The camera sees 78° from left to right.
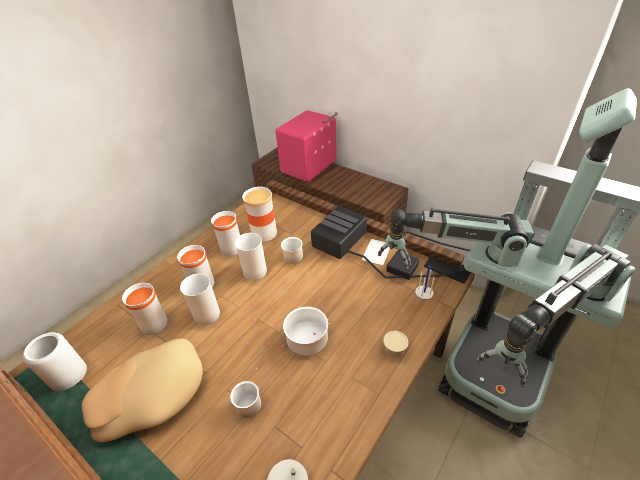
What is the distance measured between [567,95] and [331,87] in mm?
1383

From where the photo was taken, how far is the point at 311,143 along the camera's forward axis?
2556mm

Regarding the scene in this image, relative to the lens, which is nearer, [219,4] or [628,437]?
[628,437]

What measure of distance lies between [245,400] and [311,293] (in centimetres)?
60.3

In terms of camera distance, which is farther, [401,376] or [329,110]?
[329,110]

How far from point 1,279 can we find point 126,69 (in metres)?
1.53

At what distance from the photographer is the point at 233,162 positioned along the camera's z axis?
3.66 metres

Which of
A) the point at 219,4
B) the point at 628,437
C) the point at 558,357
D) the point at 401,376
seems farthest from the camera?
the point at 219,4

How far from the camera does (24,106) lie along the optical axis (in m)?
2.19

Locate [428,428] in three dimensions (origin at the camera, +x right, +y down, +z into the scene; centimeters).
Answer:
(59.3, 103.0, 215.2)

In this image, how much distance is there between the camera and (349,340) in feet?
5.76

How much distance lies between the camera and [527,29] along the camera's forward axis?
180.7 cm

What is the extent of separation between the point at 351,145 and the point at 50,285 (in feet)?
7.50

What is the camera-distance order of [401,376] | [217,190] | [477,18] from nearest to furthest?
1. [401,376]
2. [477,18]
3. [217,190]

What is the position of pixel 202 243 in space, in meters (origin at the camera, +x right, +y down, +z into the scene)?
(-0.684, 0.020, 2.291)

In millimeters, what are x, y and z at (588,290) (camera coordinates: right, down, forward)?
(896, 169, 1314)

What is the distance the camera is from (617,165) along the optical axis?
7.537 feet

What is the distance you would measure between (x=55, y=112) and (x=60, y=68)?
25.1cm

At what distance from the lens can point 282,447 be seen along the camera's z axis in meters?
1.43

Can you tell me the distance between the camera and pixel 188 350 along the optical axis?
1.63 meters

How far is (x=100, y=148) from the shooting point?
261.3 centimetres

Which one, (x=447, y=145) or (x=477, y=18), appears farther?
(x=447, y=145)

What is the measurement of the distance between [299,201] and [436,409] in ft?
4.82
